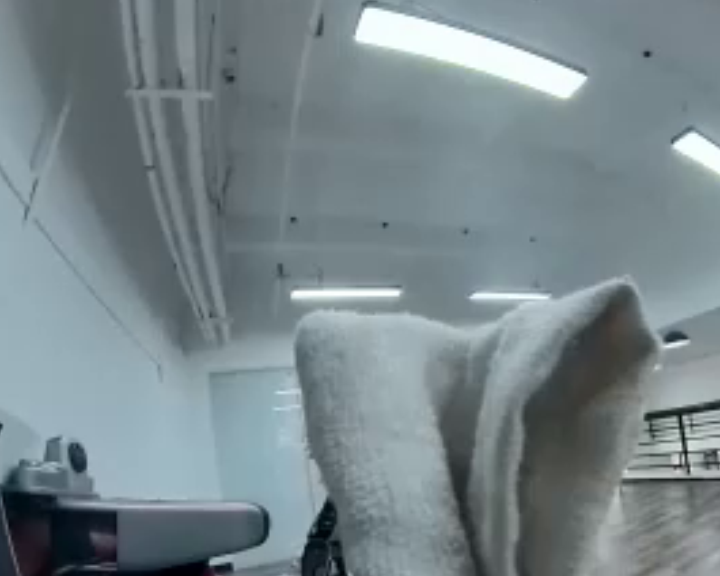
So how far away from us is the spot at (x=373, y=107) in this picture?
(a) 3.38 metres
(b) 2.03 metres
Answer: (a)
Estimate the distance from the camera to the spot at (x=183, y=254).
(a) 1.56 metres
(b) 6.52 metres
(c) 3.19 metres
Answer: (c)
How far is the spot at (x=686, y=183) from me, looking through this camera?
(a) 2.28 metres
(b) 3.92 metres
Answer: (b)
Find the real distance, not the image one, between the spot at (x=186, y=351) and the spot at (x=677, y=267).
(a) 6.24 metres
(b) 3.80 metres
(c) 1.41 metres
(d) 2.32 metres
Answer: (a)
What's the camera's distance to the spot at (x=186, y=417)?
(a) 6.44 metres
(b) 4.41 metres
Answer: (b)
